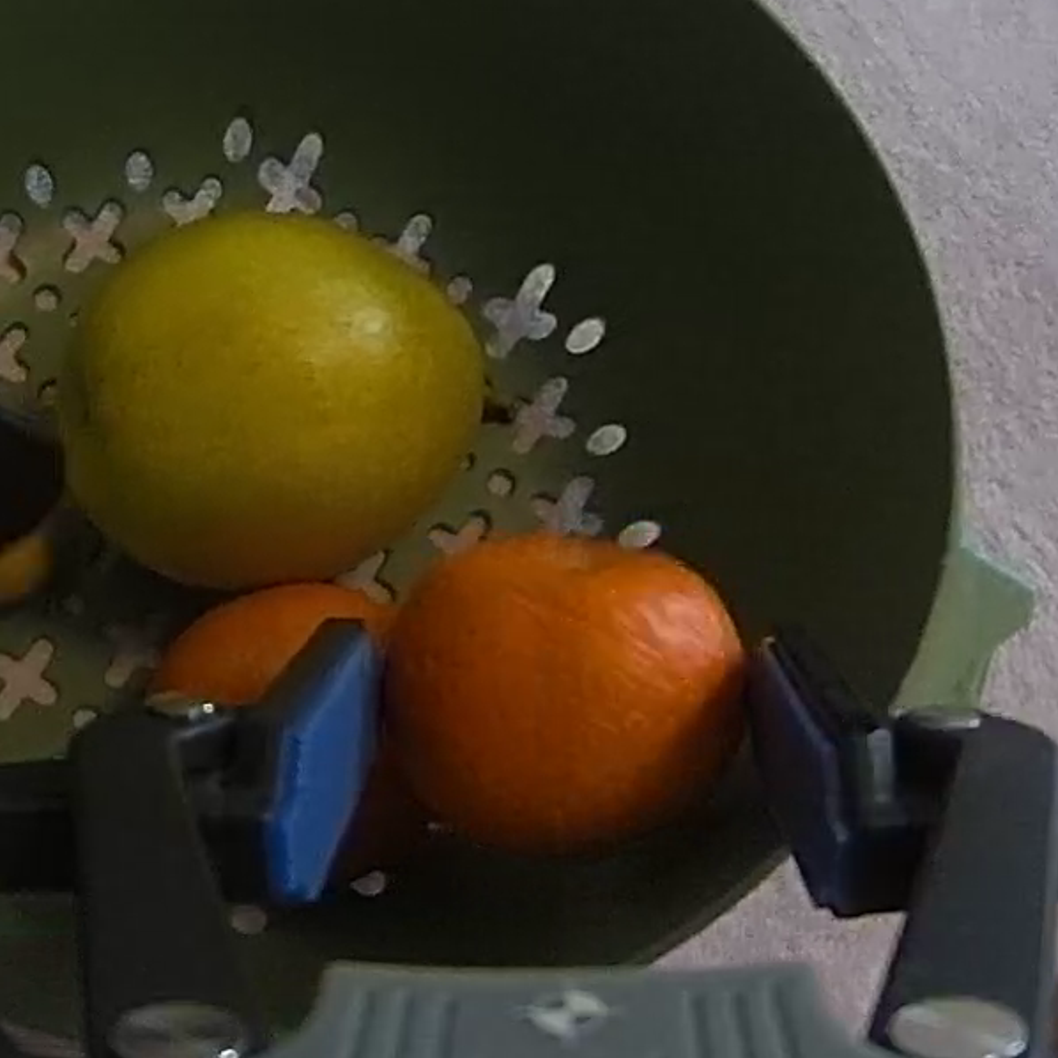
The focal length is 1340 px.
Taking max over x of the image's centre point and the small orange seen at (253,625), which would be picked, the centre or the object?
(1) the centre (2) the object
-> (1) the centre
Suppose the arm on whichever side of the frame is closer handles the green colander bowl seen at (770,280). Is that the left-side arm?
(1) yes (2) no
-> (2) no
With columns numbered from the left edge, is the column shift that would bring the big yellow-green fruit seen at (273,411) to the centre negative or positive?
(1) negative (2) positive
-> (2) positive
In a horizontally flipped print of this photo, which half, right or left, should you tell a friend to check for the small orange seen at (253,625)?
(1) left (2) right
-> (2) right
Which side border of the image, left or right, has less space between it and the green colander bowl seen at (770,280)?
(1) left (2) right
-> (2) right
